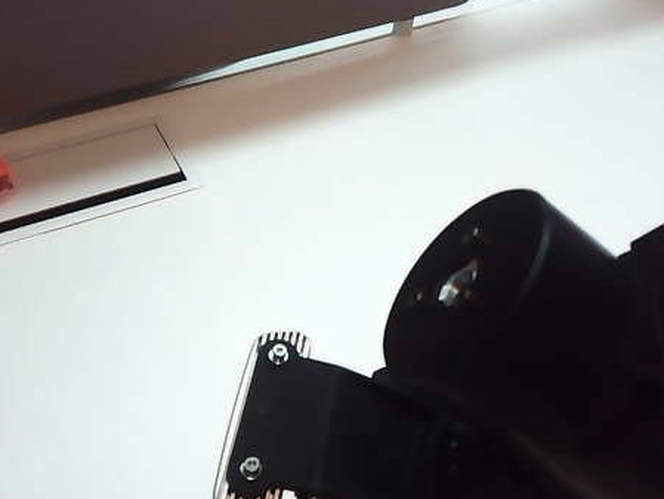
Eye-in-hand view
Of pixel column 17, row 256 and pixel column 604, row 42, the one nearer the lens is pixel column 17, row 256.
The 3D distance between pixel column 521, row 59 and pixel column 156, row 425 comes to twenty-three inches.
Pixel column 154, row 393 appears at a camera distance of eighteen inches.
From the viewpoint of this photo, pixel column 465, row 437 is ten inches away.
